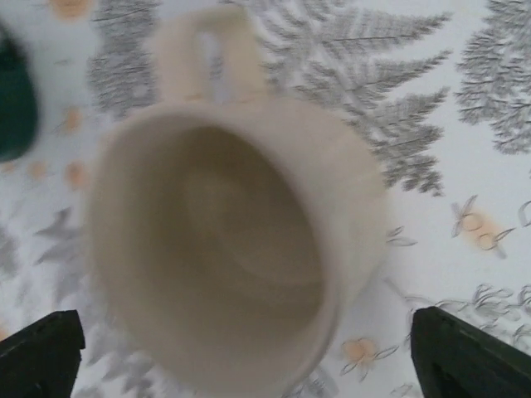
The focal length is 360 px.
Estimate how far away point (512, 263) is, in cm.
13.2
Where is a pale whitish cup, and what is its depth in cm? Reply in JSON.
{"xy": [236, 205], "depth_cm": 17.9}
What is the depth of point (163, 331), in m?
0.125
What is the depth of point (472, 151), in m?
0.131
